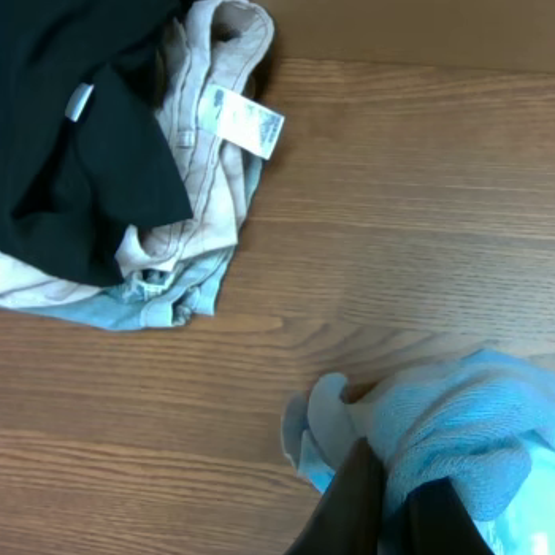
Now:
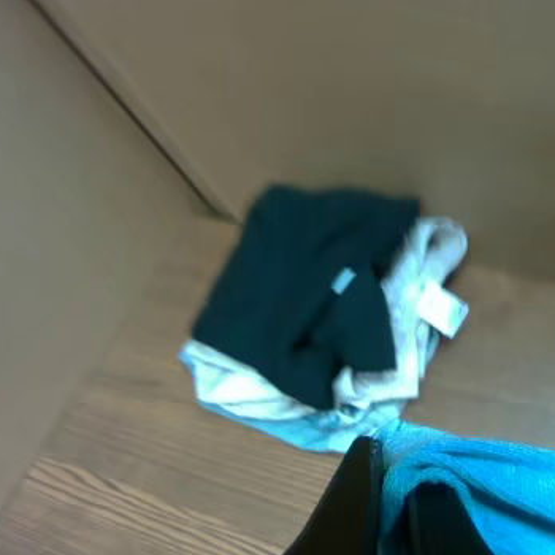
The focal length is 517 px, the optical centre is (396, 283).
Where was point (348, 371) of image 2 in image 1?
[132, 230]
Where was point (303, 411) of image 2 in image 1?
[91, 289]
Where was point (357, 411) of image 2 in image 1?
[166, 275]
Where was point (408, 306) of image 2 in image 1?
[203, 126]
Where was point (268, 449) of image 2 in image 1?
[73, 337]
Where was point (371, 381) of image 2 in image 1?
[174, 234]
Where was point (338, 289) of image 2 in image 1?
[74, 115]
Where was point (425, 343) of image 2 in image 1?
[240, 171]
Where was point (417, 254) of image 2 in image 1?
[201, 49]
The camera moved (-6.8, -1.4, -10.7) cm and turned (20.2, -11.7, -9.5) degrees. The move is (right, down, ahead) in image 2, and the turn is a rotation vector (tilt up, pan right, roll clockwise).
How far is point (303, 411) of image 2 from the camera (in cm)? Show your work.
Match in image 1: (91, 289)
Lens distortion: small
Without the rotation = (91, 289) rotated by (-20.2, 11.7, 9.5) degrees = (197, 428)
Disparity in x = 197 - 303 = -106 px
Pixels from centre = 197 - 396 = -199 px
Depth = (focal length × move right - pixels from centre × move ahead) / disparity = (517 × (-6.8) - (-199) × (-10.7)) / (-106) = (-3515.6 - 2129.3) / (-106) = -5644.9 / (-106) = 53.3 cm
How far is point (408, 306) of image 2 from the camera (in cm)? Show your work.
Match in image 1: (203, 126)
Lens distortion: small
Without the rotation = (203, 126) rotated by (-20.2, 11.7, 9.5) degrees = (334, 297)
Disparity in x = 334 - 408 = -74 px
Pixels from centre = 334 - 396 = -62 px
Depth = (focal length × move right - pixels from centre × move ahead) / disparity = (517 × (-6.8) - (-62) × (-10.7)) / (-74) = (-3515.6 - 663.4) / (-74) = -4179 / (-74) = 56.5 cm
